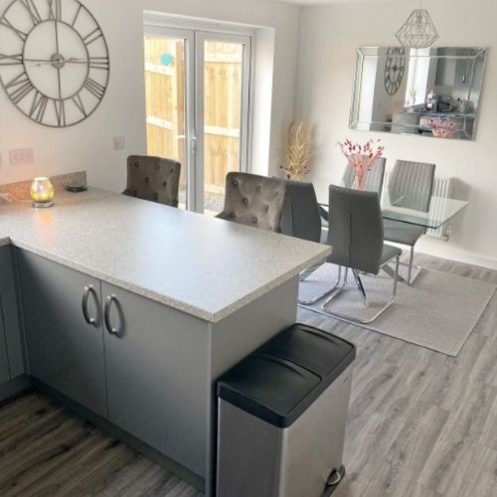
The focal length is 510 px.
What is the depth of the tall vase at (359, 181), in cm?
412.5
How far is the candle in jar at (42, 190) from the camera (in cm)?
294.7
